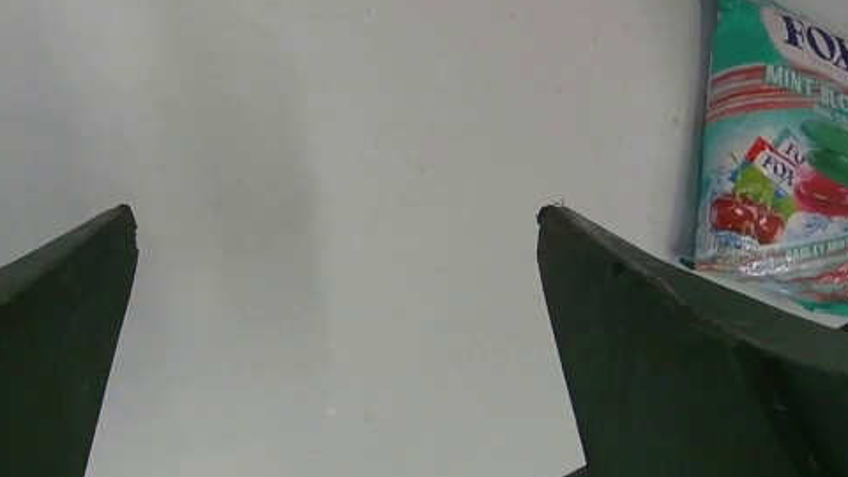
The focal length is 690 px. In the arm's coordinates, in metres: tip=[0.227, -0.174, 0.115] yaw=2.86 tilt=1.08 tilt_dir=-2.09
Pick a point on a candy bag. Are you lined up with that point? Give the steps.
Candy bag: pixel (801, 154)
Spot straight below the gripper: (217, 232)
Offset right in the picture ~ 0.276 m
Offset up in the picture ~ 0.035 m
Picture right, in the arm's axes = (cos(yaw), sin(yaw)) = (cos(2.86), sin(2.86)) = (-0.961, 0.278)
Picture up, in the arm's axes = (-sin(yaw), cos(yaw)) = (-0.278, -0.961)
Move = offset right * picture right + offset up * picture up = 0.276 * (-0.961, 0.278) + 0.035 * (-0.278, -0.961) = (-0.275, 0.043) m
Target = tip + move = (0.227, -0.174) + (-0.275, 0.043) = (-0.048, -0.131) m
Distance to move = sqrt((-0.275)**2 + 0.043**2) = 0.278 m
Lined up (within 0.02 m)? 0.278 >= 0.02, so no
